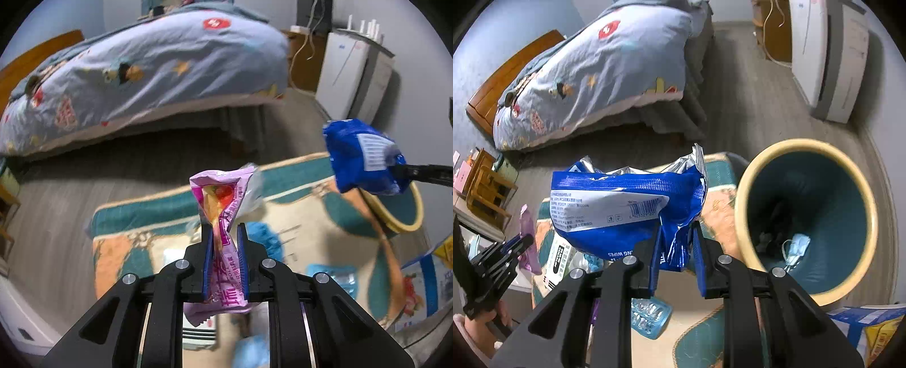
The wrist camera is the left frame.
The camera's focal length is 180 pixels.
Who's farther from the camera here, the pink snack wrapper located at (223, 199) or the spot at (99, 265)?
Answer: spot at (99, 265)
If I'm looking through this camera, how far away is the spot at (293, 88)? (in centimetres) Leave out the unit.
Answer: 121.3
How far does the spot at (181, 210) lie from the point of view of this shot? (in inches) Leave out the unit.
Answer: 10.5
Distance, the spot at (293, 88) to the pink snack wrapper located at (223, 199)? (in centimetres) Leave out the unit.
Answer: 146.3
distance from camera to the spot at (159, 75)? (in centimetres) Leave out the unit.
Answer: 38.9
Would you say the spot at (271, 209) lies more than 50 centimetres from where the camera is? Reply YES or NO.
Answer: NO
